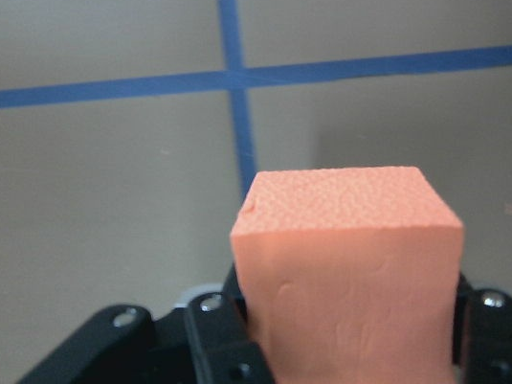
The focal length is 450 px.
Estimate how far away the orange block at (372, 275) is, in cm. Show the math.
Real size ≈ 5.6 cm
Edge pixels: (237, 275), (457, 275)
Size in the image = 457 − 237 = 220 px
Depth = focal length × real size ÷ size in the image = 450 × 5.6 ÷ 220 = 11.5 cm
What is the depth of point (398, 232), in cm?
11.3
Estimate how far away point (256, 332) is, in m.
0.10
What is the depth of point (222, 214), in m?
0.23
